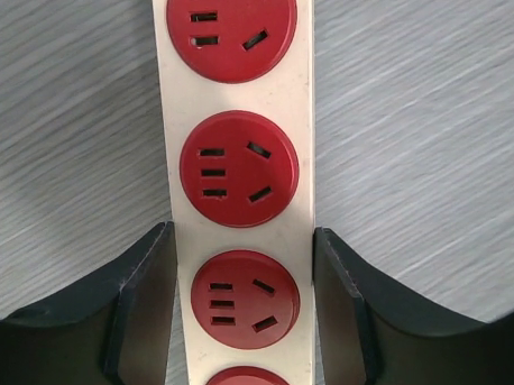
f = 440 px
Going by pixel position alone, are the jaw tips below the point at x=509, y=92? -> Yes.
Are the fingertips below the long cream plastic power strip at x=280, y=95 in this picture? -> Yes.
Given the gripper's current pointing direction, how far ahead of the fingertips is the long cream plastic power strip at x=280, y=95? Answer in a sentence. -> Depth-wise, along the approach, the long cream plastic power strip at x=280, y=95 lies in front of the fingers by 1.9 cm.
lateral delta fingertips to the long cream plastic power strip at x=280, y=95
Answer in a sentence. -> Relative to the jaws, the side-to-side position of the long cream plastic power strip at x=280, y=95 is 1.0 cm right.
